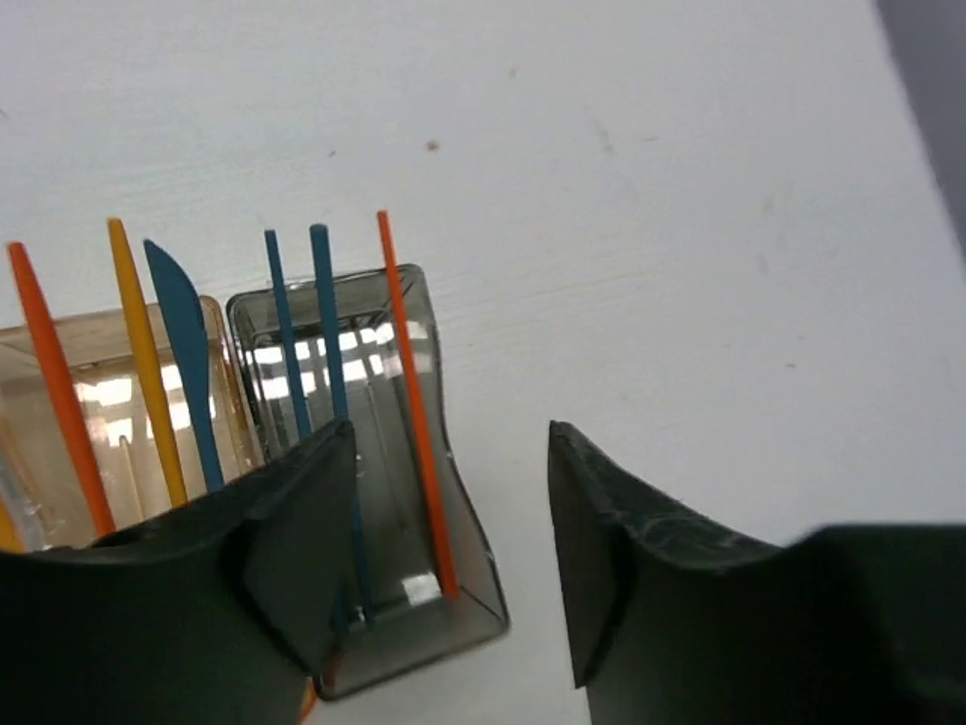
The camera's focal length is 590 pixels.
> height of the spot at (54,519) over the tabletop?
3.8 cm.
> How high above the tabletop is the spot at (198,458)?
3.0 cm.
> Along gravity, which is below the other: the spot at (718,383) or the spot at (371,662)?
The spot at (718,383).
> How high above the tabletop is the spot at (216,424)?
4.4 cm.
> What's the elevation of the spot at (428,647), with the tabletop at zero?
5.7 cm.
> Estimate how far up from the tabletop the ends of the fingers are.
15.9 cm.
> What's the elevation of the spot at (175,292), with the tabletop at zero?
6.5 cm.
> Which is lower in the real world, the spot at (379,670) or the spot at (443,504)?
The spot at (443,504).
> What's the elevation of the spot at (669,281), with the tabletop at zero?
0.0 cm.
